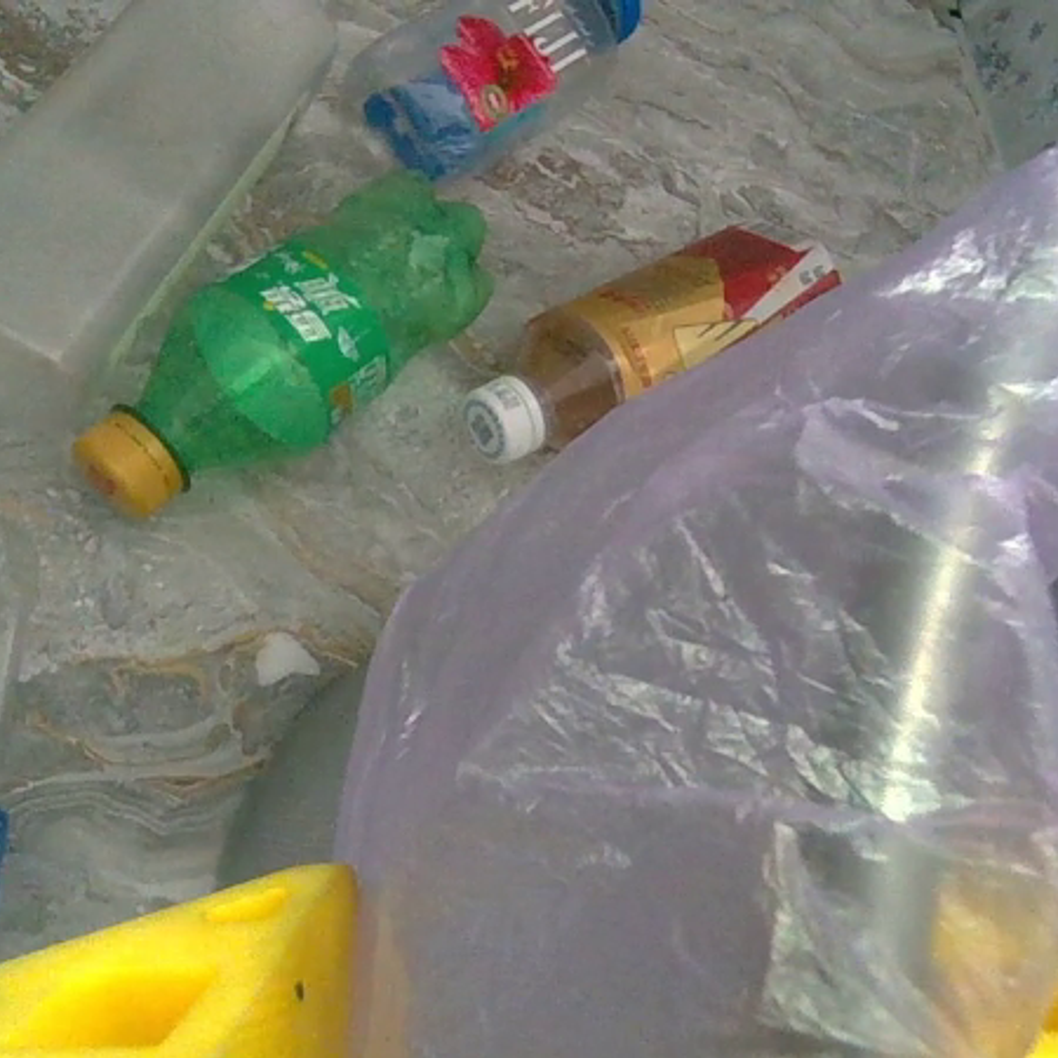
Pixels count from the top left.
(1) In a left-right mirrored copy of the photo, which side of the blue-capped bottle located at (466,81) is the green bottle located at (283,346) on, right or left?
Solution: right
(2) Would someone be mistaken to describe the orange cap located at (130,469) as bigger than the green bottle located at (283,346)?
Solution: yes
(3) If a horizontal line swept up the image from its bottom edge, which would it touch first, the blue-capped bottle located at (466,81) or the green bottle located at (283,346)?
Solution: the green bottle
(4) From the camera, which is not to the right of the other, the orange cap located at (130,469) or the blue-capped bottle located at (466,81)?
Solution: the orange cap
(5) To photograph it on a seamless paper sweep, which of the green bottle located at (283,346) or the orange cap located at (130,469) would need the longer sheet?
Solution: the green bottle
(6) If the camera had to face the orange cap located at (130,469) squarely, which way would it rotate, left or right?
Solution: left
